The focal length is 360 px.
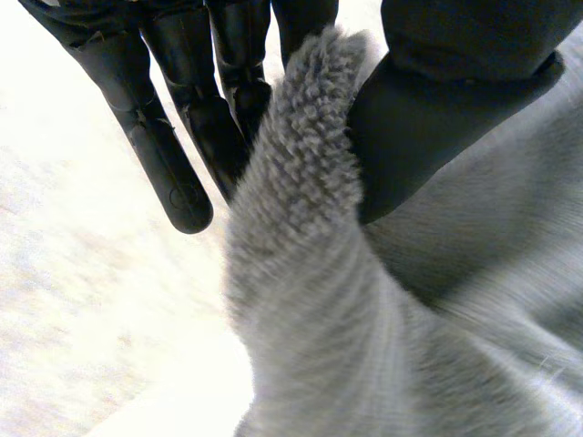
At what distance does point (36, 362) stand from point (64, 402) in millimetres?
75

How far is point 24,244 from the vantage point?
55.9 cm

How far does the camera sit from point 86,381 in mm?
566

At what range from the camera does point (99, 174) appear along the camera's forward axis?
24.25 inches

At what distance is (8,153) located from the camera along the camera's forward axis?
22.36 inches

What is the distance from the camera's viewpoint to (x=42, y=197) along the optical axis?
1.895 feet

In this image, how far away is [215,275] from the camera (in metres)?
0.67

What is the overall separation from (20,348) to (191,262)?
0.28 meters

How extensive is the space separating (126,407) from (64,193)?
1.206 feet

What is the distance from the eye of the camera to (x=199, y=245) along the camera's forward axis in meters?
0.67

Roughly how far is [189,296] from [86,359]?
0.18 m

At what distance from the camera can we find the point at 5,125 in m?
0.57

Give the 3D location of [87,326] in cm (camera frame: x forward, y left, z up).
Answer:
(57.7, 33.3, -17.1)

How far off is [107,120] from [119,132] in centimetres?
2.9

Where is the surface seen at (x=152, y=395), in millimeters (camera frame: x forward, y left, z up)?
(585, 230, -287)

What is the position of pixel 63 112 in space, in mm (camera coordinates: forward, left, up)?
(607, 392, 187)

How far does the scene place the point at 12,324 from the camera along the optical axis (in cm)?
53.9

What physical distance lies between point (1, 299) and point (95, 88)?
0.38m
